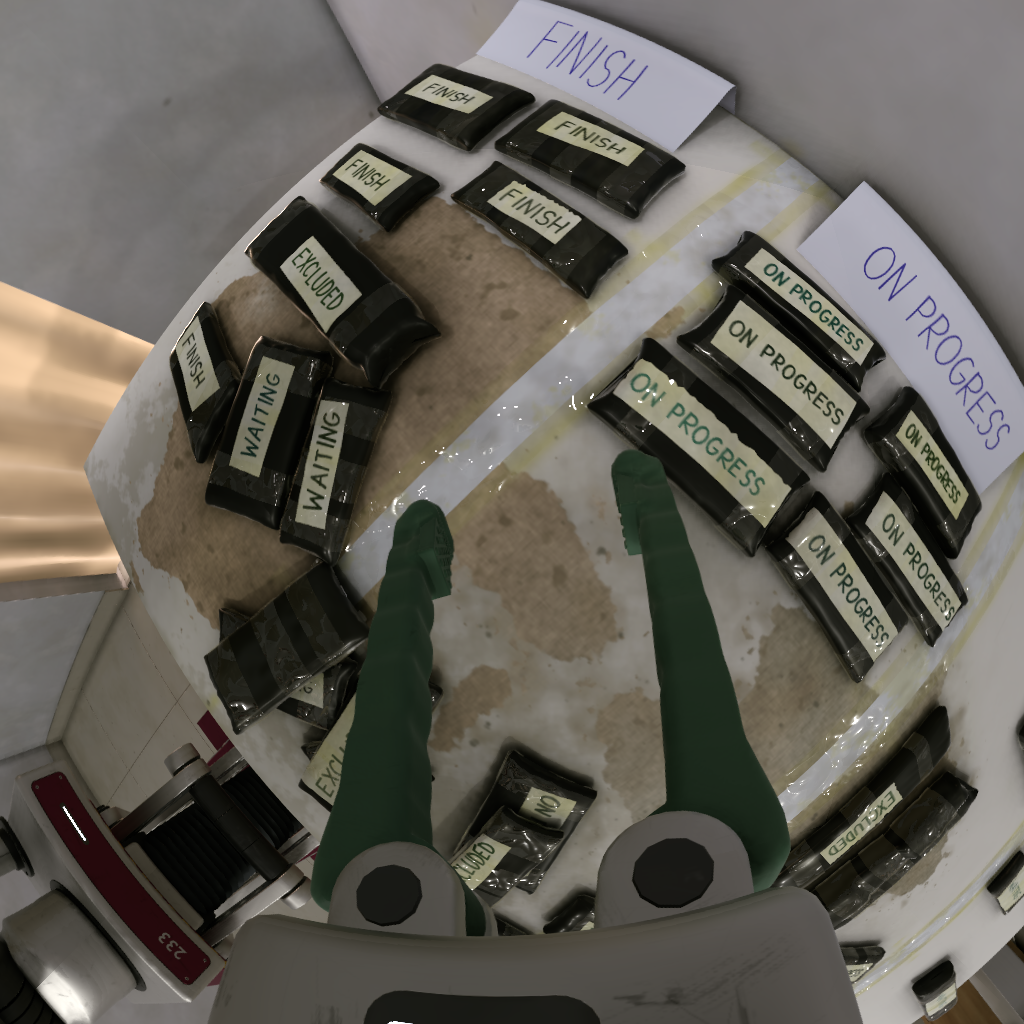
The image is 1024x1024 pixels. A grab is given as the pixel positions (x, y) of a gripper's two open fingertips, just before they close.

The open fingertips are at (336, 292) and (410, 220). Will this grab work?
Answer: No

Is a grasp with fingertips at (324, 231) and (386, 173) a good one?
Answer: No

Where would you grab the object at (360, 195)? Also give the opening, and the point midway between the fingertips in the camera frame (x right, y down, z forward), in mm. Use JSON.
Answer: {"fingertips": [[349, 217], [425, 167]], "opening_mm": 64, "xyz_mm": [-87, -222, 260]}

